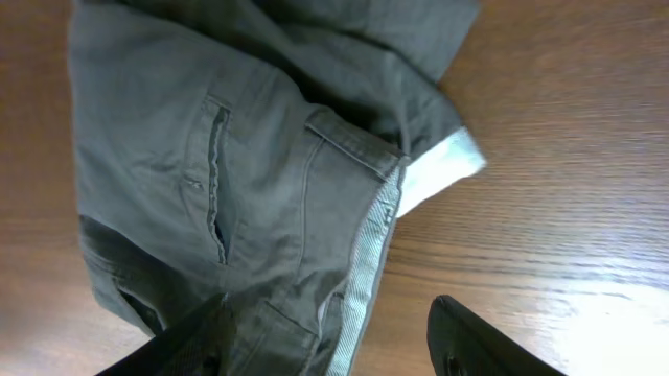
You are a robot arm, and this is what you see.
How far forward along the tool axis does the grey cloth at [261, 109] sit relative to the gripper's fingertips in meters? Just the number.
0.126

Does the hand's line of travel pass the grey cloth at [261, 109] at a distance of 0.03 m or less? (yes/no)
No.

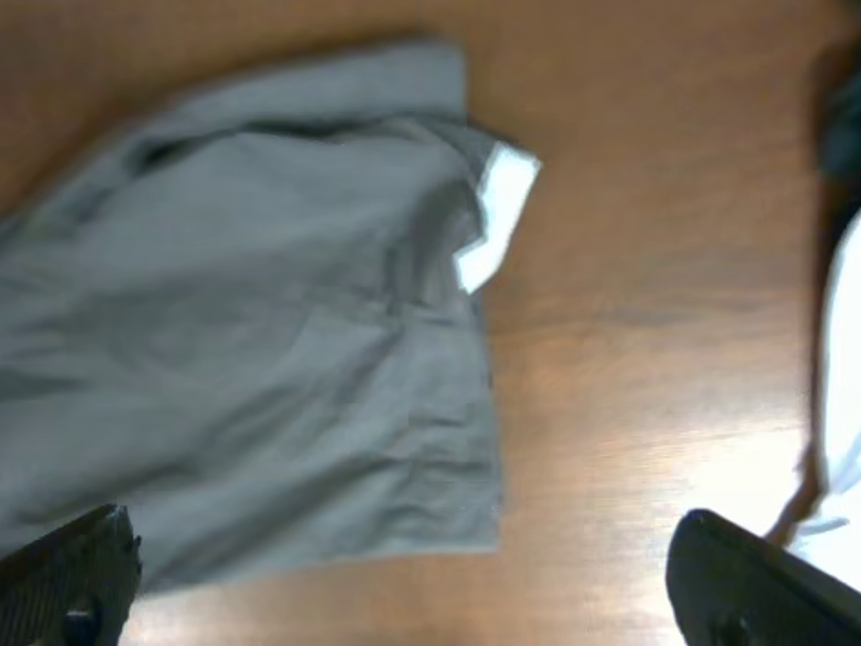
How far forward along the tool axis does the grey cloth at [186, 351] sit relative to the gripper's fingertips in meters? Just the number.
0.283

